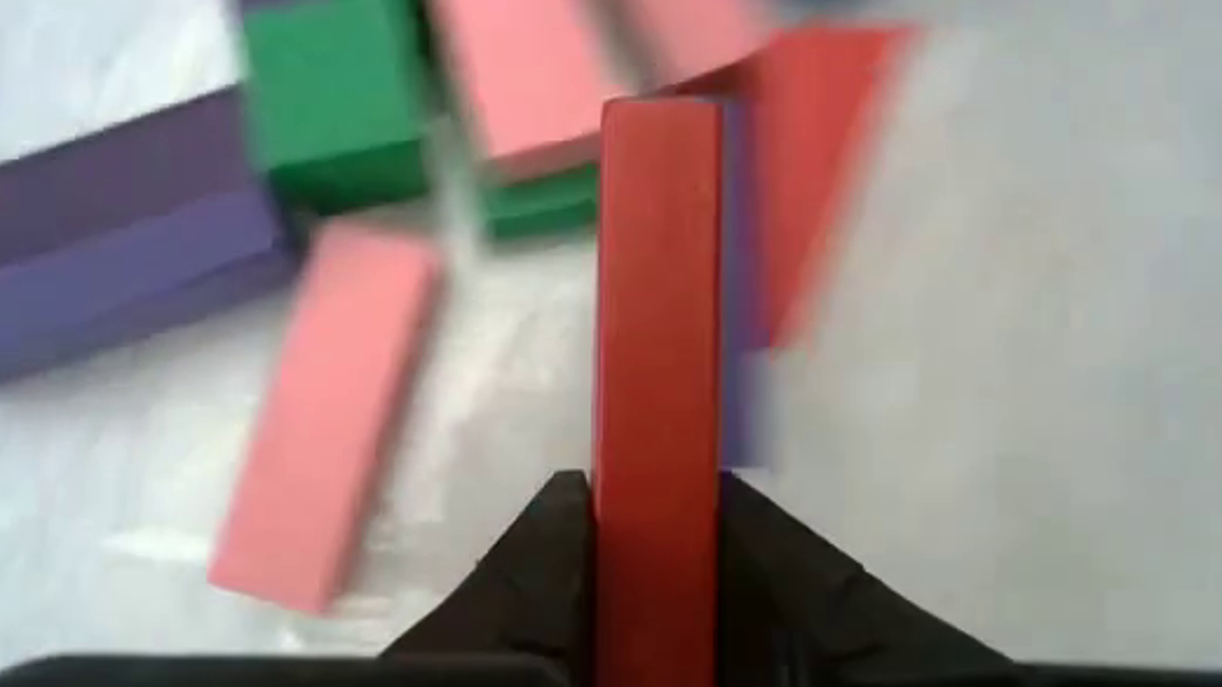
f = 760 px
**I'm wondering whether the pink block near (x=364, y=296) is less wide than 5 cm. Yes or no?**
yes

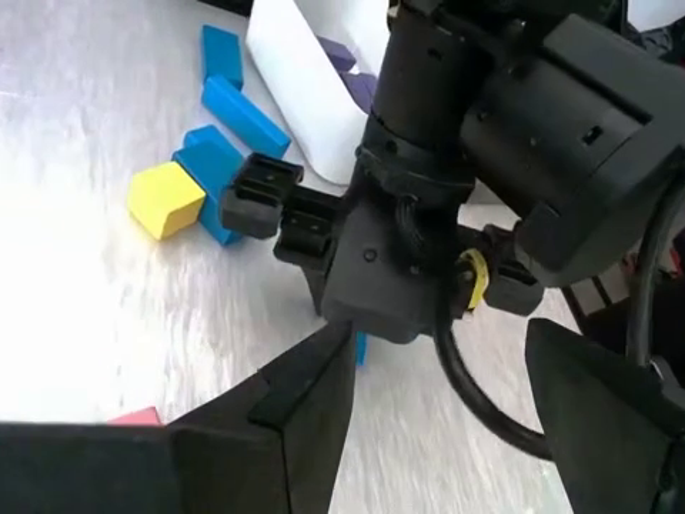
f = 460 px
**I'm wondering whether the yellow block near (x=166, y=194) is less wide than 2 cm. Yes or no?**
no

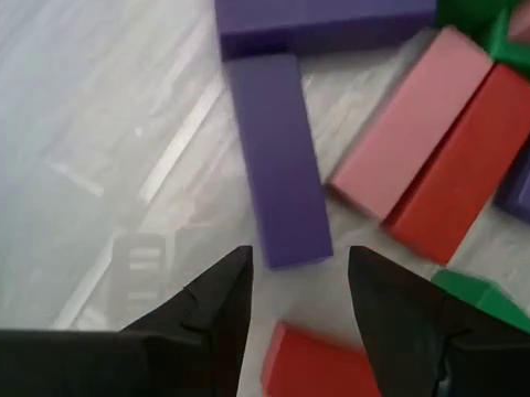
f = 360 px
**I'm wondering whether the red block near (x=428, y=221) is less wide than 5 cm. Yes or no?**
yes

